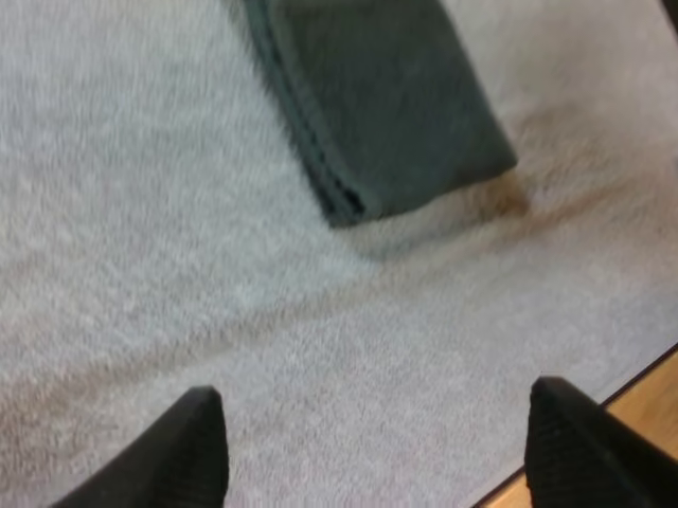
From the lens, the spot at pixel (333, 34) is about 36.4 cm away.
Relative to the camera, the spot at pixel (491, 279) sits at a depth of 40.6 cm.
The distance separating the folded towel located at (371, 106) and the spot at pixel (333, 34) is roughly 4.5 cm.
